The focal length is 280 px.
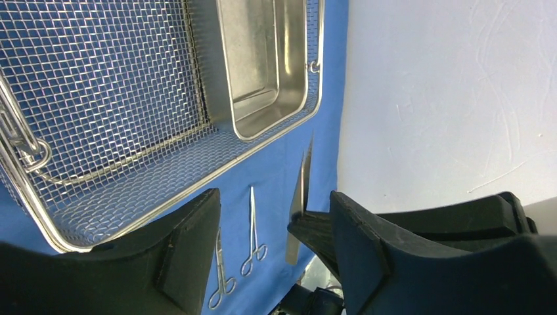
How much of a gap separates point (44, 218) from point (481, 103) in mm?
662

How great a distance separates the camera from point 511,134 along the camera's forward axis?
1.757ft

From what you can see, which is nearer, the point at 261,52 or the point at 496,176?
the point at 261,52

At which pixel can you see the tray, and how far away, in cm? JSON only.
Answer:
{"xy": [263, 59], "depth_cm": 37.0}

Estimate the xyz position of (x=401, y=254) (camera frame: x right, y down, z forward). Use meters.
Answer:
(0.026, 0.021, 0.061)

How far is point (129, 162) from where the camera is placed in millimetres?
247

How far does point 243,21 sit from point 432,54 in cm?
41.4

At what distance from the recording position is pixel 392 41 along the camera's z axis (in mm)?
579

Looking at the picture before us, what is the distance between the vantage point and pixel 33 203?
13.9 centimetres

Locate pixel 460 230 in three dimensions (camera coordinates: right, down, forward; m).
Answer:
(0.098, 0.038, 0.152)

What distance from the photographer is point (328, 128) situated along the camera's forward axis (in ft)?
2.054

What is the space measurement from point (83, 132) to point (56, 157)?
0.080ft

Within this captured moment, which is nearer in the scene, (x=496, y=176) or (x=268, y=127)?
(x=268, y=127)

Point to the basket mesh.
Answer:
(98,98)

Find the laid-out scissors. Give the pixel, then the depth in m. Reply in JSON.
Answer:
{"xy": [253, 226], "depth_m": 0.454}

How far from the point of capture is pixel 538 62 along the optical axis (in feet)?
1.555

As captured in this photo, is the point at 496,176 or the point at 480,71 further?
the point at 496,176

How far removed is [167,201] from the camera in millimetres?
215

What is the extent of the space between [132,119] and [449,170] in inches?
24.99

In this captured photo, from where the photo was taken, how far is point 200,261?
106 mm
